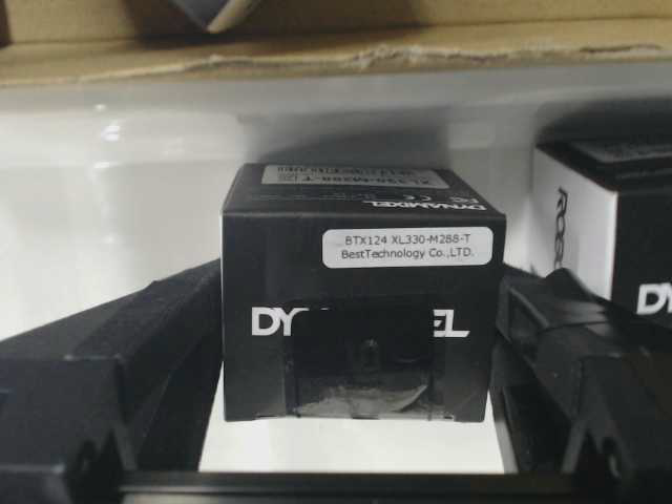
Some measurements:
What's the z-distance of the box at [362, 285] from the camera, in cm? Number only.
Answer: 14.2
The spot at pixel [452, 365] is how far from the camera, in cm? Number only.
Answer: 14.8
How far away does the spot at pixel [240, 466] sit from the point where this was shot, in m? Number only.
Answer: 0.218
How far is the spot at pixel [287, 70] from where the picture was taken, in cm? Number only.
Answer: 11.4
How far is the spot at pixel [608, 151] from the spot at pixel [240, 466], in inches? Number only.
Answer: 5.6
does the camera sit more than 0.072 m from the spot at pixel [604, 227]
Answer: Yes.
